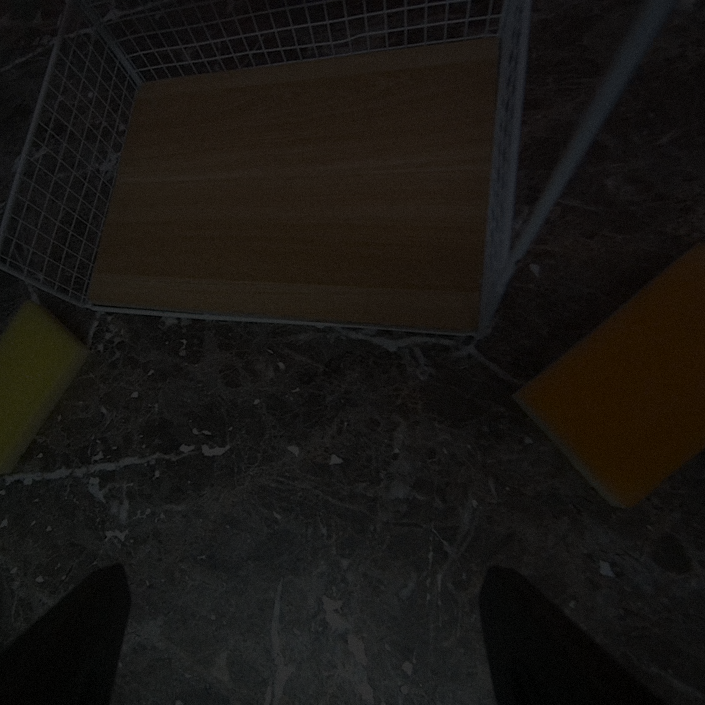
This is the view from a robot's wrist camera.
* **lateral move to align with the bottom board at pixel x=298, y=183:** right by 0.2 centimeters
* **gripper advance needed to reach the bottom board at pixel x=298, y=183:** 24.7 centimeters
